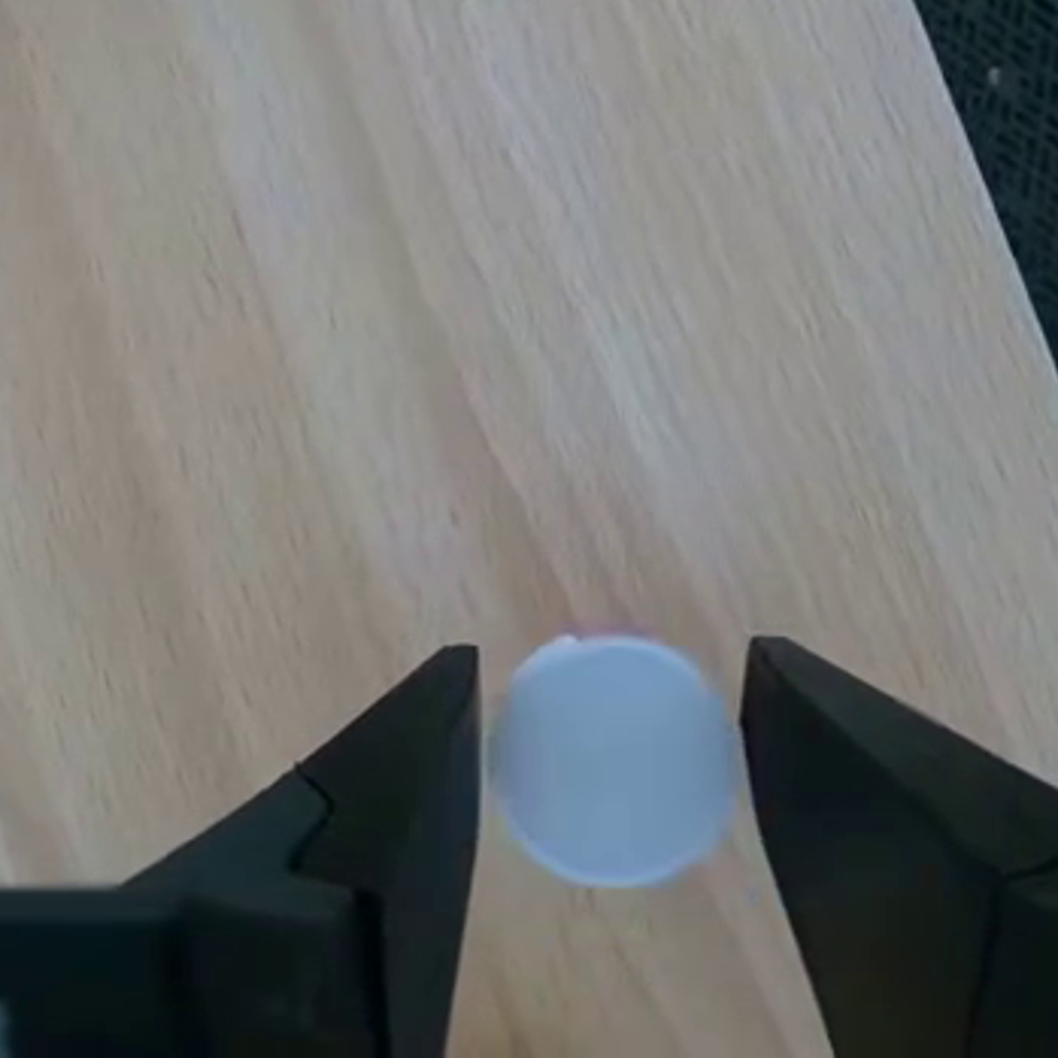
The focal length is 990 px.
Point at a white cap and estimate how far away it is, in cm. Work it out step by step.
Pixel: (604, 762)
Edge pixels: (489, 760), (735, 760)
Apparent size = 735 − 489 = 246 px
Real size ≈ 2.3 cm
Depth = focal length × real size / apparent size = 990 × 2.3 / 246 = 9.3 cm
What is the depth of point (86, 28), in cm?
17.1
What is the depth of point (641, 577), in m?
0.159
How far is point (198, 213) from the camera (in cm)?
16.8
